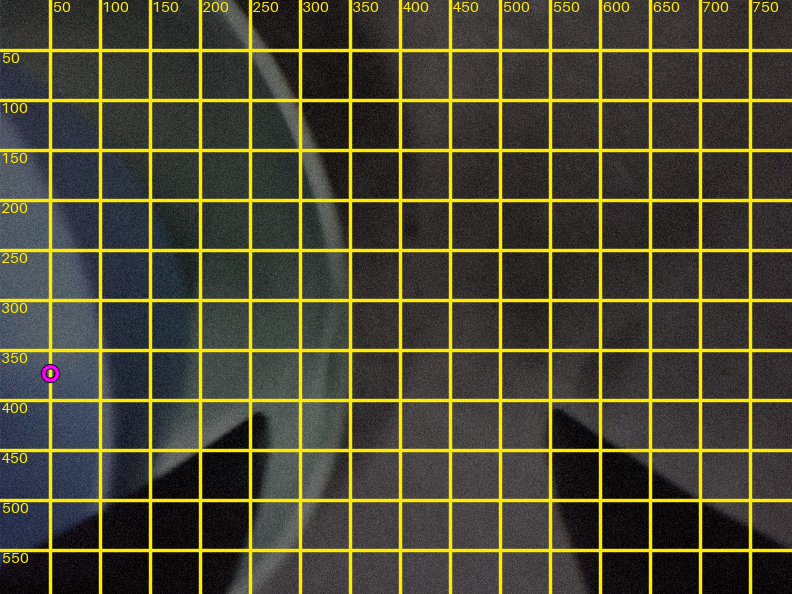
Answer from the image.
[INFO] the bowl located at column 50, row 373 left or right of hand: left
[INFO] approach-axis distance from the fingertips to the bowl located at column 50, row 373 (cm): 3.7
